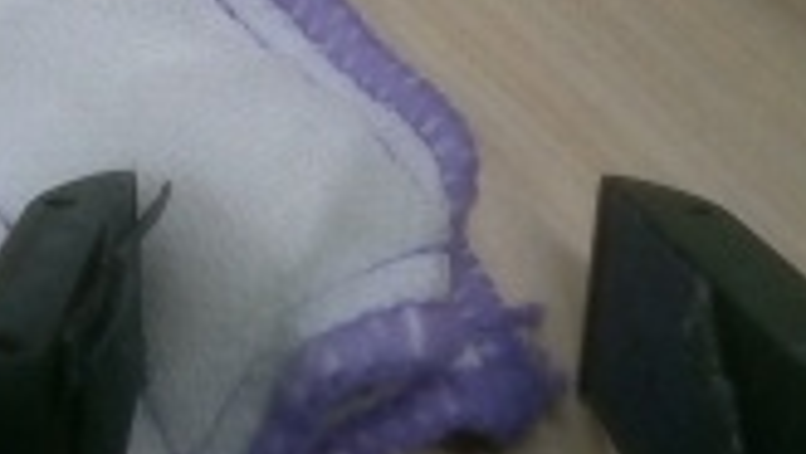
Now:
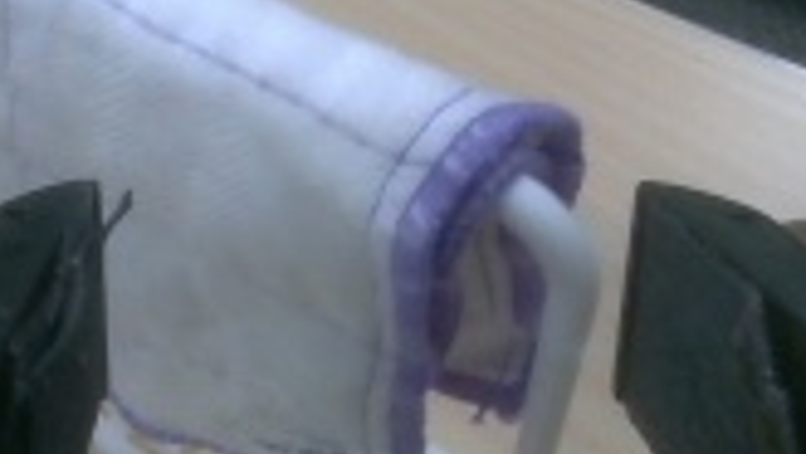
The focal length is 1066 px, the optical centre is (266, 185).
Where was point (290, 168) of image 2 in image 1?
moved
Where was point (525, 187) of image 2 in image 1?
moved
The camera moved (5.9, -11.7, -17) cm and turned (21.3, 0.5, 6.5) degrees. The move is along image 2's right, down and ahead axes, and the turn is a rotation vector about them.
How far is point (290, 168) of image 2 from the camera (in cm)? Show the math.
Match in image 1: it moved, so can't triangulate
Depth ≈ 15.8 cm
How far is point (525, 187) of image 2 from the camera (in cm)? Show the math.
Match in image 1: it moved, so can't triangulate
Depth ≈ 15.0 cm
